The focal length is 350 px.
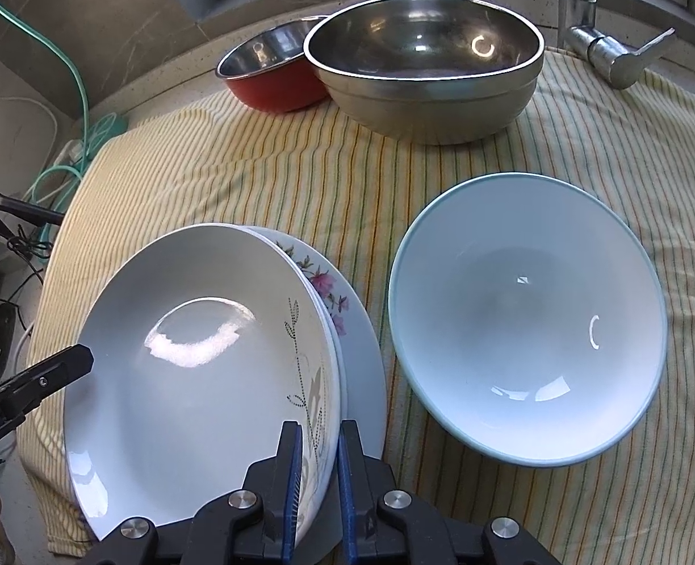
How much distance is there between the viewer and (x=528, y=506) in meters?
0.12

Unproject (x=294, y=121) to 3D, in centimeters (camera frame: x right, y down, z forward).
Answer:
(-3.9, -13.2, 26.2)

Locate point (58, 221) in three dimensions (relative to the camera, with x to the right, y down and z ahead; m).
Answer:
(-0.375, -0.101, 0.345)

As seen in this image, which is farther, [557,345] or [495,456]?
[557,345]

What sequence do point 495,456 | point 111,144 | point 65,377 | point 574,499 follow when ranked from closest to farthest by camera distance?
point 495,456 < point 574,499 < point 65,377 < point 111,144

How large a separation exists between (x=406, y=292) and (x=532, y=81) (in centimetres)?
14.4

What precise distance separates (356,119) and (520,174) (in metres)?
0.11

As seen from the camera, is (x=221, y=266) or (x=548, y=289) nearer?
(x=548, y=289)

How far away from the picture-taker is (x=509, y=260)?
143 millimetres

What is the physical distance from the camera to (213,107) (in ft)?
1.05

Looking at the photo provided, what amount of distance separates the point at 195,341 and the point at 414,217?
5.43 inches

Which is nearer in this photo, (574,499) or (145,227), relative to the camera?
(574,499)

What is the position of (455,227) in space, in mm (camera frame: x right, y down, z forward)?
(43, -23, 136)

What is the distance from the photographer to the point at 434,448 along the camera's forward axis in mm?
146

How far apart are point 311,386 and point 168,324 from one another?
9.9 centimetres

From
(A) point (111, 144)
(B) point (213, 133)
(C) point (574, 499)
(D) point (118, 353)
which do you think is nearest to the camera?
(C) point (574, 499)

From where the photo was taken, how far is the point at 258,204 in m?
0.23

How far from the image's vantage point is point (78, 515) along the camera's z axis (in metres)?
0.20

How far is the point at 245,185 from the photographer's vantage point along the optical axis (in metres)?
0.24

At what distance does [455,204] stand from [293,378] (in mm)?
98

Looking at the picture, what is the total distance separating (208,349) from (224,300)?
2.6cm

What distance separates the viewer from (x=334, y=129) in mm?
241

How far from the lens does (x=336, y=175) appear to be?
0.22 meters
